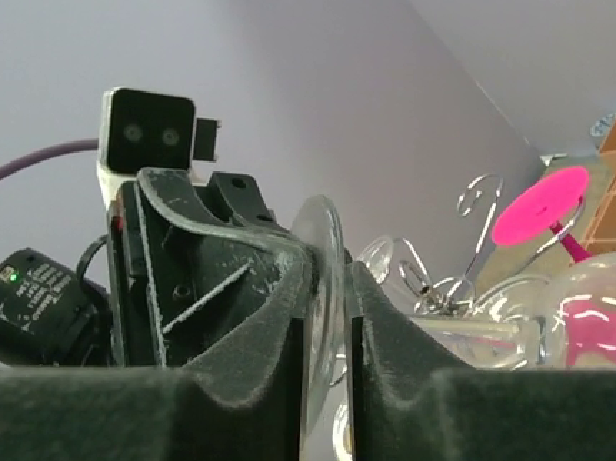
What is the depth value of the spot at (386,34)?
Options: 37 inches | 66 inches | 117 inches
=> 37 inches
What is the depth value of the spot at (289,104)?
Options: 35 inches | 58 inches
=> 35 inches
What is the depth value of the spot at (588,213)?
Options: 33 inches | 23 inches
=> 33 inches
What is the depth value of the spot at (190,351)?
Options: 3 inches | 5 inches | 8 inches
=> 8 inches
